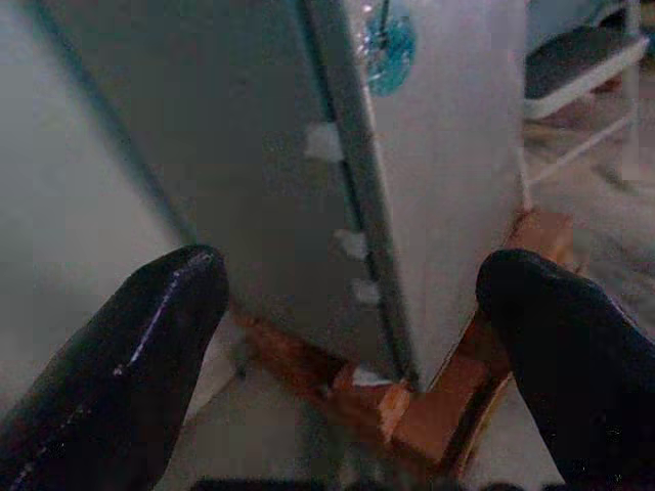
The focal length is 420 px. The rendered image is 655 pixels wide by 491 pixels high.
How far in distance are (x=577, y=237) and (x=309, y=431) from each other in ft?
2.62

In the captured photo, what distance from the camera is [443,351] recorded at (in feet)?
2.15

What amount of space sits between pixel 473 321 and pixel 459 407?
0.681 feet

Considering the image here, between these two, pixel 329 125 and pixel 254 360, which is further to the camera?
pixel 254 360

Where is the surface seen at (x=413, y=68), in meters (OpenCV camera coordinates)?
(0.074, -0.159, 0.371)

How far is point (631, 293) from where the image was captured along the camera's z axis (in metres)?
0.91

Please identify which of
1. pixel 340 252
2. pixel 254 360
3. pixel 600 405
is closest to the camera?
pixel 600 405

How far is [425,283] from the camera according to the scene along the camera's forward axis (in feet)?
1.72

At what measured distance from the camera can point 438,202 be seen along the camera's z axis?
1.635ft

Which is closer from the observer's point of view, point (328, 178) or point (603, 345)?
point (603, 345)

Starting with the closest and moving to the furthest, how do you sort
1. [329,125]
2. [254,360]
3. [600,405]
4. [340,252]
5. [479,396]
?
[600,405]
[329,125]
[340,252]
[479,396]
[254,360]

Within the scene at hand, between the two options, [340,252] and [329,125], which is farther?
[340,252]

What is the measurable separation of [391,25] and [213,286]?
0.30 meters

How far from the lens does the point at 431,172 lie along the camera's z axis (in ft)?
1.51

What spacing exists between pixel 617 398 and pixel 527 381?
2.3cm

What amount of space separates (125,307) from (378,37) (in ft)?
1.01

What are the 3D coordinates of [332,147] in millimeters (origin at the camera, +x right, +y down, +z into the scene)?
(0, -84, 357)

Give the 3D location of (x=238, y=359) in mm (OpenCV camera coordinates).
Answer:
(-224, 276, 1011)

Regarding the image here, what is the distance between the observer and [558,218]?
870 millimetres

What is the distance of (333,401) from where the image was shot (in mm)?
796

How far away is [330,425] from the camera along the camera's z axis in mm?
860

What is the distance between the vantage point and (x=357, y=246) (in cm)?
43.8

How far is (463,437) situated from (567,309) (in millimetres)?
750
